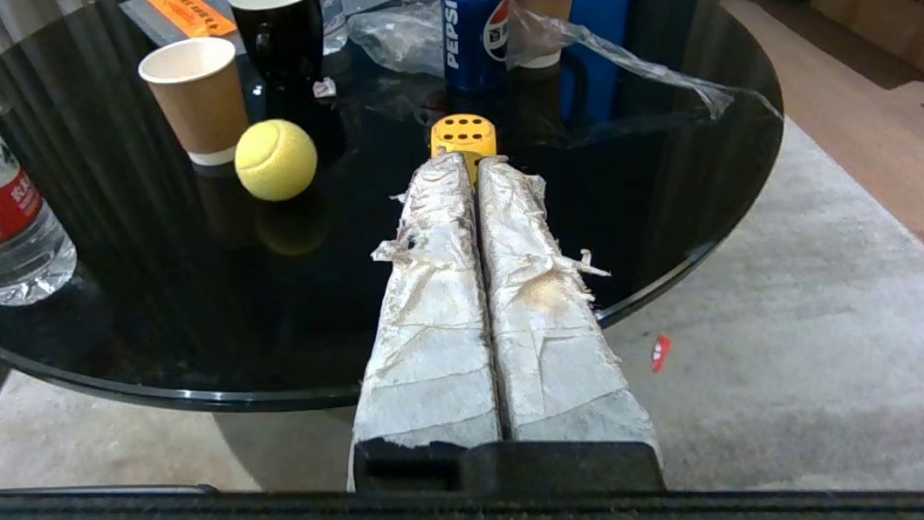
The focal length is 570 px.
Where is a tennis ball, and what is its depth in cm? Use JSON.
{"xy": [275, 152], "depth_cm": 43.5}
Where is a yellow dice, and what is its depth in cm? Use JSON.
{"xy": [461, 130], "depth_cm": 44.4}
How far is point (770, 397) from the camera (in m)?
0.765
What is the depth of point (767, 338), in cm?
83.6
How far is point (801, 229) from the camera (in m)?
0.996
